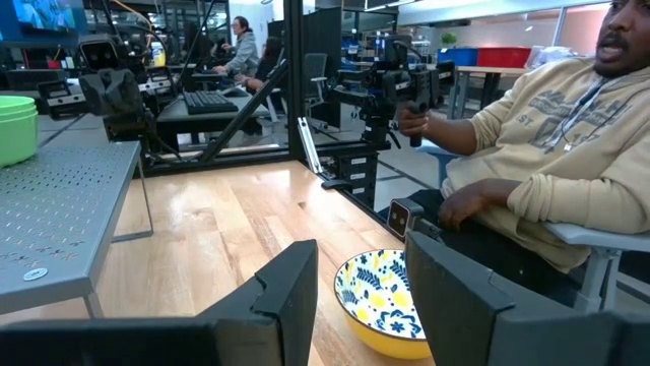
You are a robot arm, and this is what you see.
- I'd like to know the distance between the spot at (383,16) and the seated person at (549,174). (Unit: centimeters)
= 369.0
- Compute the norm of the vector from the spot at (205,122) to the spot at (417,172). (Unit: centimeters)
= 193.7
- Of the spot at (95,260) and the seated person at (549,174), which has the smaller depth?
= spot at (95,260)
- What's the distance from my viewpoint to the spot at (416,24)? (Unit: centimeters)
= 390.6
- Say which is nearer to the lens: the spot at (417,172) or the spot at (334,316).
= spot at (334,316)
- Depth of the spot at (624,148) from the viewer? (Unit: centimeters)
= 49.3
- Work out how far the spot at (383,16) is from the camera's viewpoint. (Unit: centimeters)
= 370.8
